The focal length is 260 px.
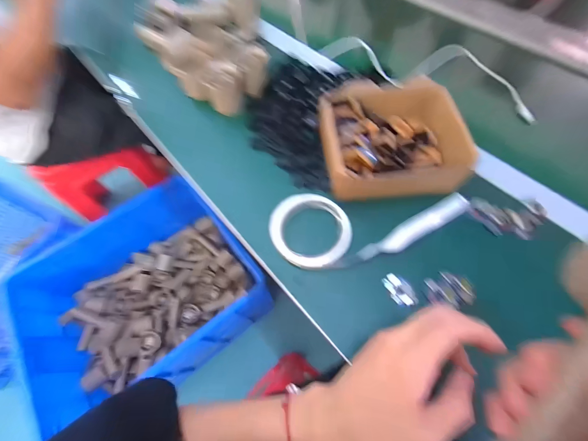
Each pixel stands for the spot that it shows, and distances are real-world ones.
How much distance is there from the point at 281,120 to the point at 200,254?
704mm

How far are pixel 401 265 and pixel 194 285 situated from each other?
83.9 cm

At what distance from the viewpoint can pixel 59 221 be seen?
0.859 m

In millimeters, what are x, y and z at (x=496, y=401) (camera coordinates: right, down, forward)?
(135, 121, 171)

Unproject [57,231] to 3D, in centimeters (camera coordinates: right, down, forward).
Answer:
(-78.6, 3.7, 85.1)

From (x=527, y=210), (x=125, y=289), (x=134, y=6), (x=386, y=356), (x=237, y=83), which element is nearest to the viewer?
(x=386, y=356)

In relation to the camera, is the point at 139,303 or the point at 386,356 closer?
the point at 386,356

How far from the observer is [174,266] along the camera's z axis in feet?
3.111

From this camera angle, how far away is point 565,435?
0.138m

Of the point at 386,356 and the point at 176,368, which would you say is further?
the point at 176,368

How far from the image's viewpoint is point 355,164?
0.343m

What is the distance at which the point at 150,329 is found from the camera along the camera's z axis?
80.7 centimetres

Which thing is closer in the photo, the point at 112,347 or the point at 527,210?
the point at 527,210

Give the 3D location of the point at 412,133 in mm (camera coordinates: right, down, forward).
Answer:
(168, -124, 364)

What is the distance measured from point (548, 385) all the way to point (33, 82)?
2.678 ft

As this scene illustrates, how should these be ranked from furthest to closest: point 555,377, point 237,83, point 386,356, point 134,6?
1. point 134,6
2. point 237,83
3. point 386,356
4. point 555,377

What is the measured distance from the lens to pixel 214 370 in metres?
0.878

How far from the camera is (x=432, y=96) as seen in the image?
1.136ft

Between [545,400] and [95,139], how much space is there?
3.073 ft

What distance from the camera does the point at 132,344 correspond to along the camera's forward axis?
2.503 feet

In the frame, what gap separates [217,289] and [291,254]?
0.718 m

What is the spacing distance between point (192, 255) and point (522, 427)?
3.130 ft

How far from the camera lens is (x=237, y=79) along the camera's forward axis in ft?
1.340
